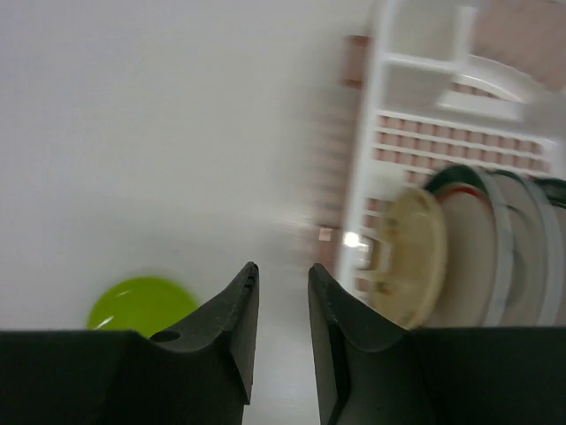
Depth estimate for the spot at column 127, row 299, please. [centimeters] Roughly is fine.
approximately 44 centimeters

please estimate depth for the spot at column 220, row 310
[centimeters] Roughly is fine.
approximately 9 centimeters

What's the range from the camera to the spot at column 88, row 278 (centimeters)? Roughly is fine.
approximately 44 centimeters

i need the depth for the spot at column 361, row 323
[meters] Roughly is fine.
approximately 0.08 meters

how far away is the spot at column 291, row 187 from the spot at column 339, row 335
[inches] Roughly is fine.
approximately 15 inches

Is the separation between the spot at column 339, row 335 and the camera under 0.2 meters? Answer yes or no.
yes

